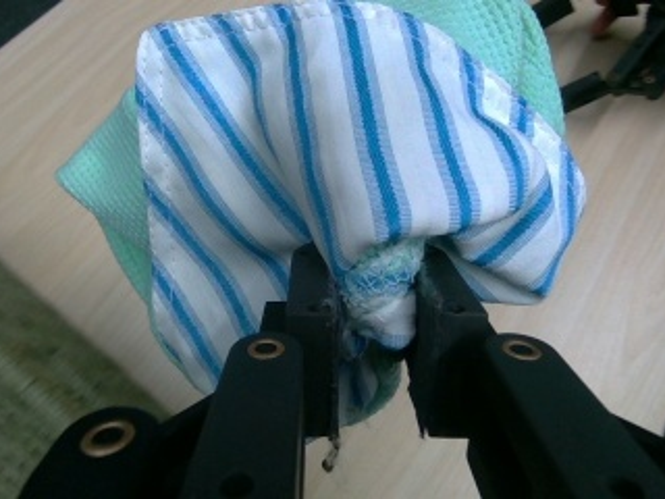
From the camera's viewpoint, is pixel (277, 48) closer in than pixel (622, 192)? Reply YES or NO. YES
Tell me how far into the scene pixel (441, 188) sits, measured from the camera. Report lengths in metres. 0.081 meters
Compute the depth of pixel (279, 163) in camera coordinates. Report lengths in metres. 0.092 meters
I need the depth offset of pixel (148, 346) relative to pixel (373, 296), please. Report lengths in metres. 0.196 meters
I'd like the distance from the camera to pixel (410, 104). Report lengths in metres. 0.082 meters
